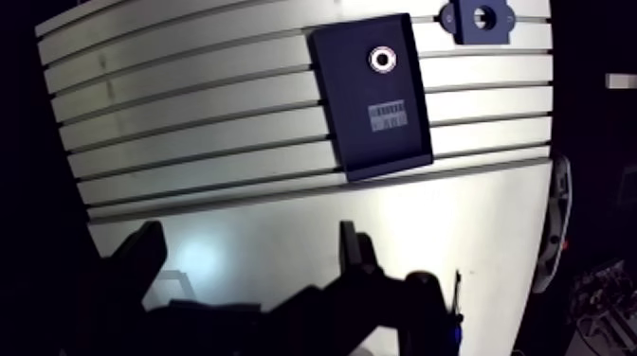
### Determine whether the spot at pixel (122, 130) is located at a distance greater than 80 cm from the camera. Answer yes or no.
No.

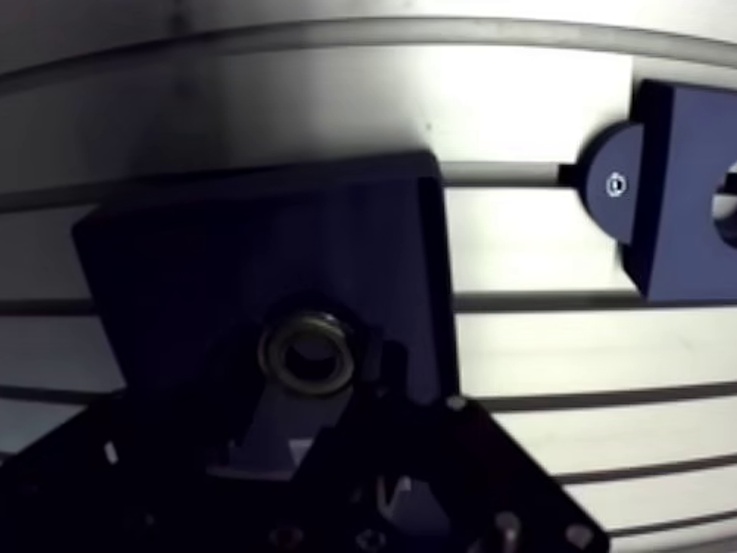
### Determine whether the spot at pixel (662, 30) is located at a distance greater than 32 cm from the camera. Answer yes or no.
No.

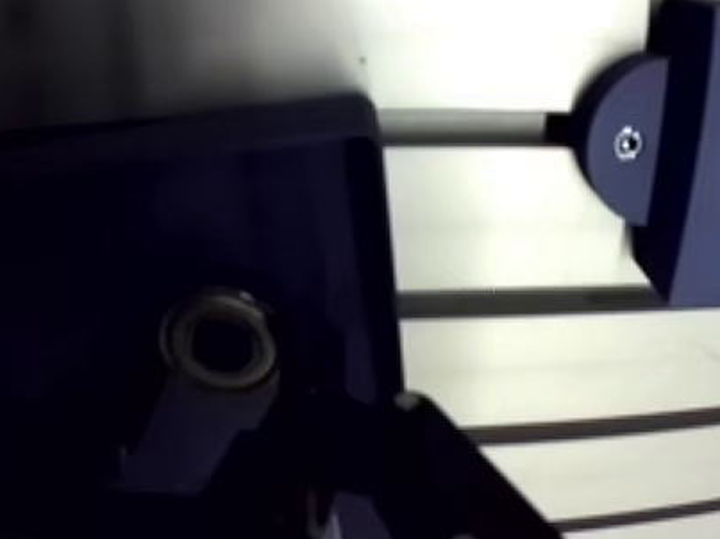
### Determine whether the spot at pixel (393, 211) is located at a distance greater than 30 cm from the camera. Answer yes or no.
No.

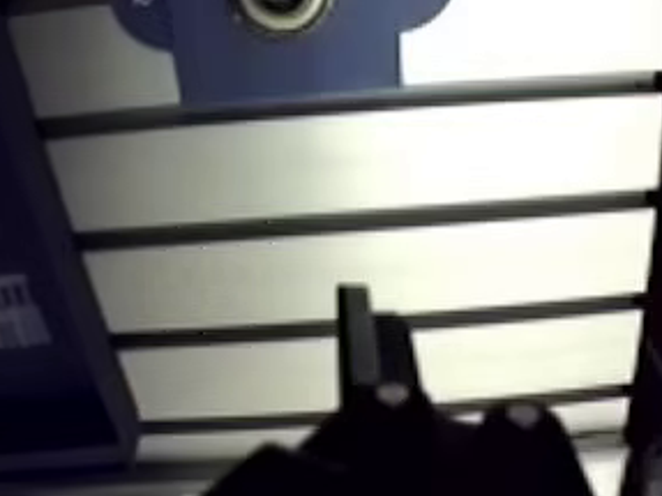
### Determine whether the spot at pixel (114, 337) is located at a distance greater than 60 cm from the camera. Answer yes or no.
No.

